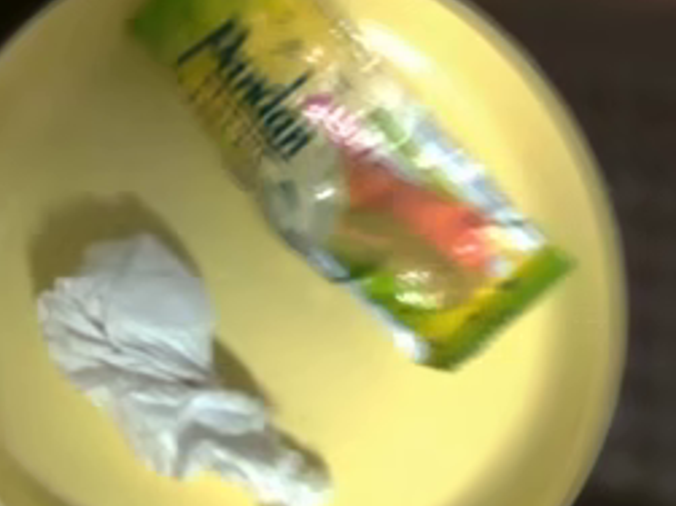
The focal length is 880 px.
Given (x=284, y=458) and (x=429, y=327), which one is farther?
(x=429, y=327)

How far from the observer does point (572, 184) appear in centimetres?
26.3

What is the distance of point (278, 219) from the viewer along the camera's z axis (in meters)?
0.24

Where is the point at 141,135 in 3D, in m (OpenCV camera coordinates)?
(-0.054, -0.032, 0.238)

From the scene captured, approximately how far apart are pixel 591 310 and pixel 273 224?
3.65 inches

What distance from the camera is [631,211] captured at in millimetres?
296

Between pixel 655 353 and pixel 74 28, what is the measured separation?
0.655 feet

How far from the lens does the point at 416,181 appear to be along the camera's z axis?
0.25 metres

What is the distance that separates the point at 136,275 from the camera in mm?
208

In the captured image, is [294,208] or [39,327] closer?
[39,327]

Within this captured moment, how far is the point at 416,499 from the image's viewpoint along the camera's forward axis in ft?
0.80

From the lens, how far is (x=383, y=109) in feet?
0.82

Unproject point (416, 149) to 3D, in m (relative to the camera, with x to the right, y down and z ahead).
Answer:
(0.020, -0.028, 0.254)

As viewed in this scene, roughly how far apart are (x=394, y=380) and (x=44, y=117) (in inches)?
4.74

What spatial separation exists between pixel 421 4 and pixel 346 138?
0.04m

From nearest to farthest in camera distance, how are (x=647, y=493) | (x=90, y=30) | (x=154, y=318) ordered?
(x=154, y=318) → (x=90, y=30) → (x=647, y=493)

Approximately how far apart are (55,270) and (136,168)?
0.04 m

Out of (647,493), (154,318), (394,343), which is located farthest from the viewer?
(647,493)

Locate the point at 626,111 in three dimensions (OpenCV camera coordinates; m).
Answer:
(0.089, -0.044, 0.302)

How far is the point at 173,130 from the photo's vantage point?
242 mm

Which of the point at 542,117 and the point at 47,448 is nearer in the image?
the point at 47,448

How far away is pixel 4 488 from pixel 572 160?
178 mm

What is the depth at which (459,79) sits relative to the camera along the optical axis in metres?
0.26
